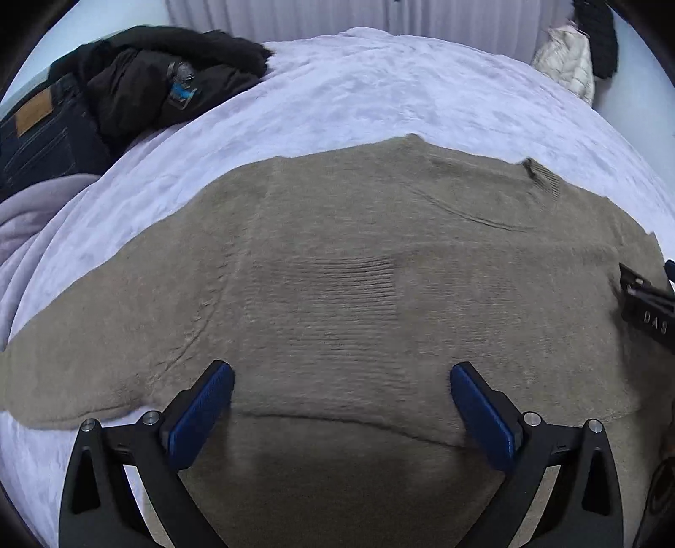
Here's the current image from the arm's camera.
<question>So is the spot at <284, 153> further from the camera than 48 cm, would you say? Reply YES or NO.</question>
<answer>NO</answer>
